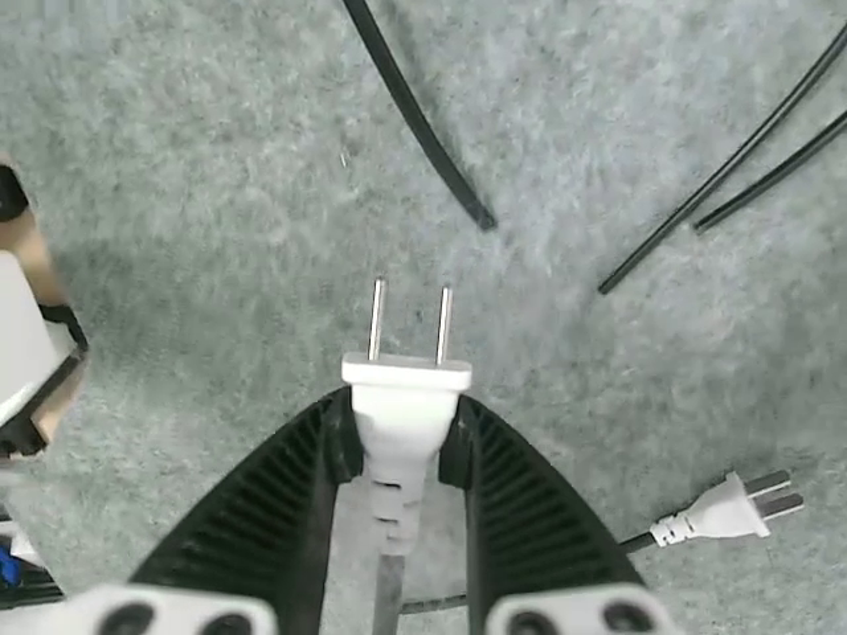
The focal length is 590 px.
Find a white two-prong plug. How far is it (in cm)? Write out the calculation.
Position in the image: (404, 396)
Opposite edges: (357, 425), (456, 403)
Apparent size = √((456 - 357)² + (425 - 403)²) = 101 px
Physical size ≈ 2.1 cm
Distance = focal length · physical size / apparent size = 590 · 2.1 / 101 = 12.3 cm
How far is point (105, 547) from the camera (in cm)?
27.5
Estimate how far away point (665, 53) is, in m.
0.160
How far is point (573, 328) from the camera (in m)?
0.200
